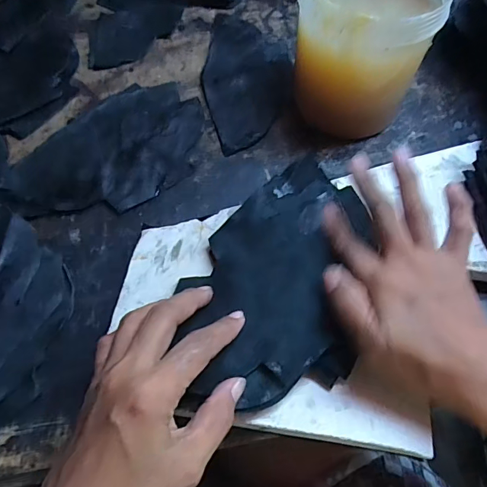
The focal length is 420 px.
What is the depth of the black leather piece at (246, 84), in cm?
45.2
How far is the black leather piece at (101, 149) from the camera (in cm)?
40.0
